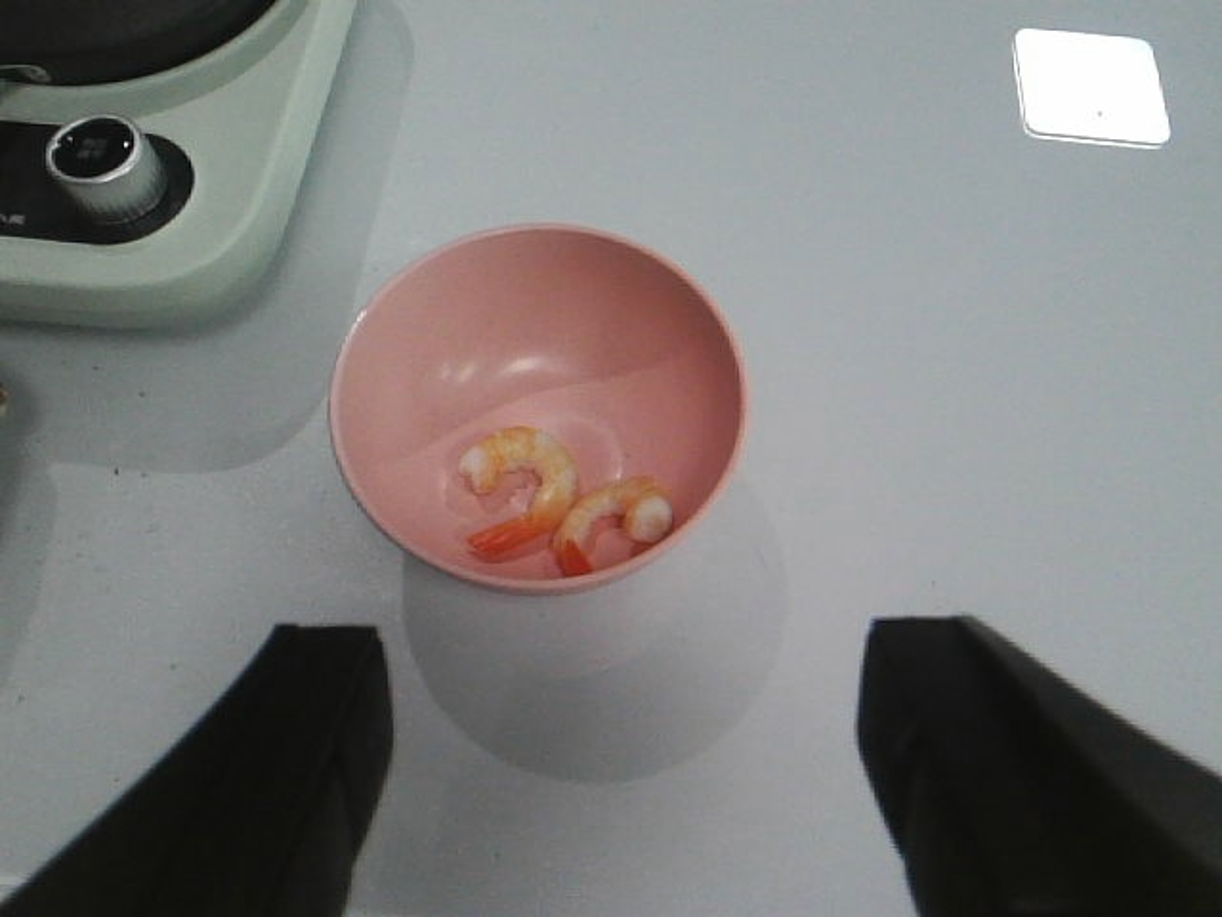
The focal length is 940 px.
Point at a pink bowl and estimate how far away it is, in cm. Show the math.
Location: (566, 333)
Edges: (455, 573), (622, 238)
Size in the image = √((622 − 455)² + (573 − 238)²) = 374 px
True size ≈ 13.0 cm
Depth = focal length × true size / size in the image = 940 × 13.0 / 374 = 32.7 cm
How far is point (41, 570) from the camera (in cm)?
33.4
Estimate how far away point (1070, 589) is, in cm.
34.1
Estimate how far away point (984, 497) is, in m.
0.356
